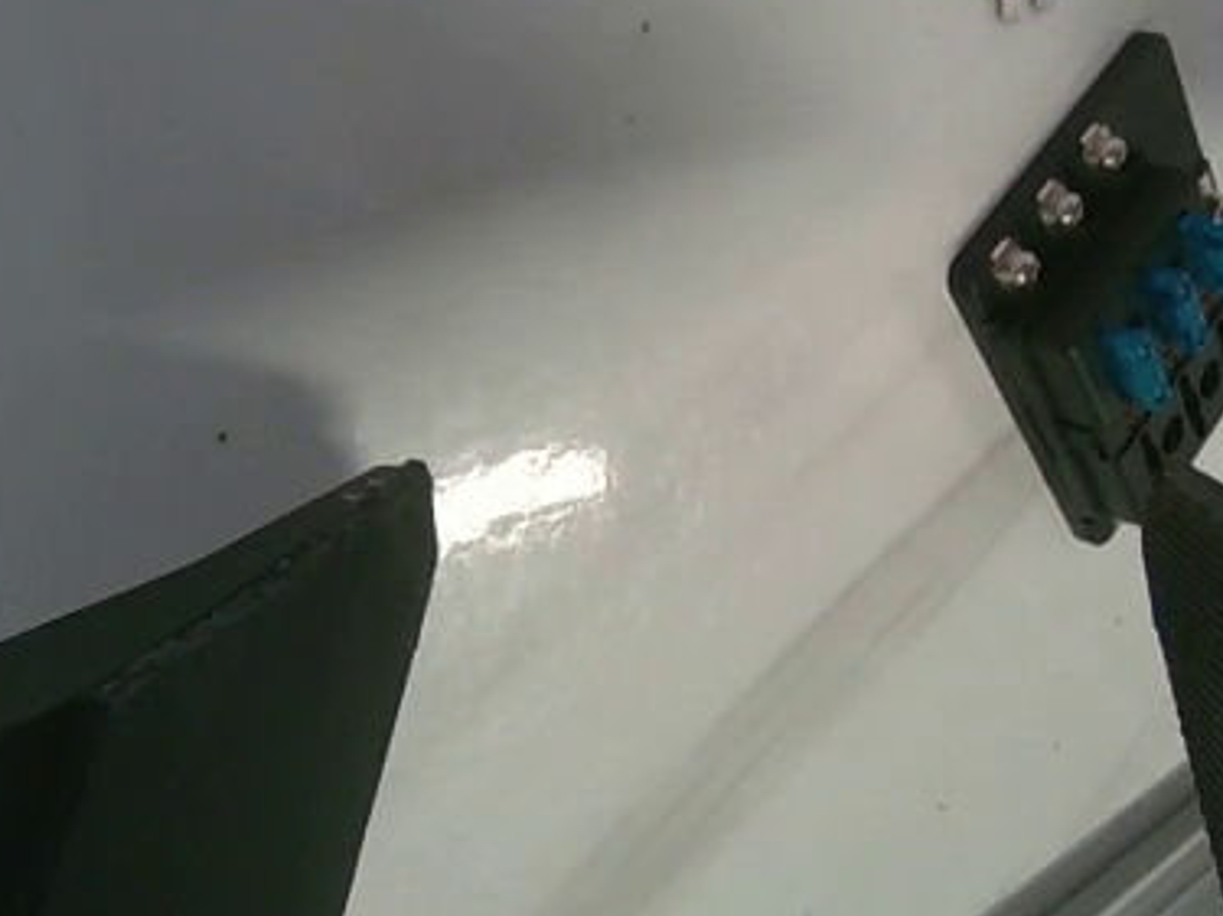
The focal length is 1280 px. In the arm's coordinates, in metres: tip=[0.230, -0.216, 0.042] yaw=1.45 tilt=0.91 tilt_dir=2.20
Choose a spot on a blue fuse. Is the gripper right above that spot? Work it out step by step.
Blue fuse: pixel (1136, 369)
Spot straight below the gripper: (561, 398)
Gap right in the picture ≈ 0.104 m
Gap up in the picture ≈ -0.015 m (as if seen from straight overhead; perspective puts the point's pixel above the landing spot)
Picture right, in the arm's axes = (cos(yaw), sin(yaw)) = (cos(1.45), sin(1.45)) = (0.121, 0.993)
Picture up, in the arm's axes = (-sin(yaw), cos(yaw)) = (-0.993, 0.121)
Move = gap right × picture right + gap up × picture up = 0.104 × (0.121, 0.993) + (-0.015) × (-0.993, 0.121) = (0.027, 0.101) m
Target = tip + move = (0.230, -0.216) + (0.027, 0.101) = (0.257, -0.115) m
Distance to move = √(0.027² + 0.101²) = 0.105 m
Lined up (within 0.02 m)? 0.105 ≥ 0.02, so no
